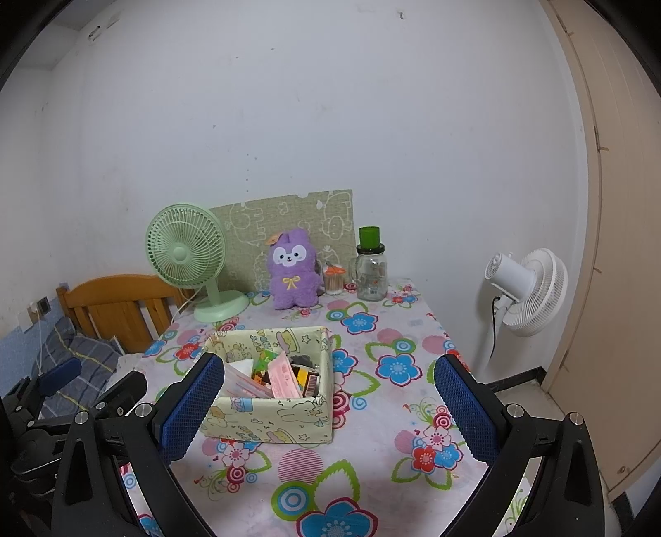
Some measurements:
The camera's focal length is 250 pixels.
<question>what depth is the spot at (316, 145) at
(Unit: inches) Answer in a sentence.</question>
<answer>The camera is 25.2in from the spot at (316, 145).</answer>
<question>what depth is the spot at (226, 277) at
(Unit: inches) Answer in a sentence.</question>
<answer>The camera is 30.8in from the spot at (226, 277).</answer>
<question>what depth is the spot at (488, 243) at
(Unit: inches) Answer in a sentence.</question>
<answer>The camera is 29.2in from the spot at (488, 243).</answer>
<question>what depth is the spot at (301, 154) at
(Unit: inches) Answer in a sentence.</question>
<answer>The camera is 25.5in from the spot at (301, 154).</answer>
